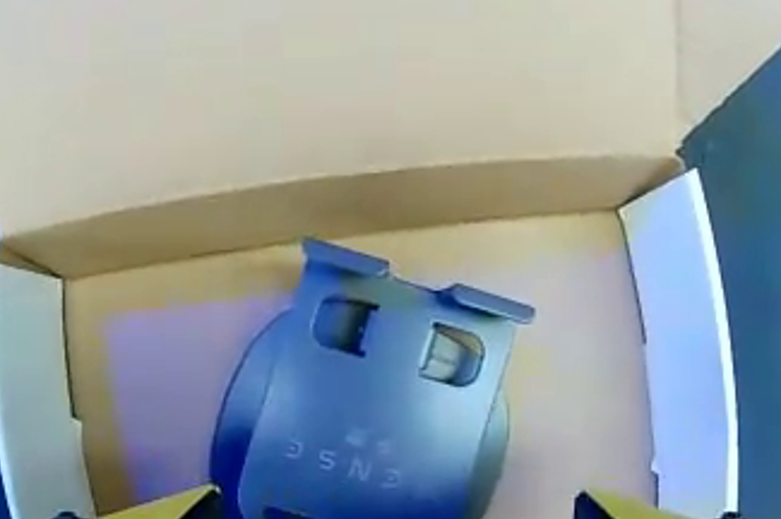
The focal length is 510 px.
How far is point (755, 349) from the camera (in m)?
0.154
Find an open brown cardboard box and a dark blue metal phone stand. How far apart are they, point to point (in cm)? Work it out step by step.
Open brown cardboard box: pixel (674, 315), depth ≈ 13.1 cm
Dark blue metal phone stand: pixel (359, 448), depth ≈ 12.2 cm
Gap across the image ≈ 9.5 cm
Depth gap = 13.1 - 12.2 = 0.9 cm
Total distance = sqrt(gap across the image^2 + depth gap^2) = sqrt(9.5^2 + 0.9^2) = 9.5 cm
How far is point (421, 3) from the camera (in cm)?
9.1
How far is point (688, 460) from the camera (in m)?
0.128
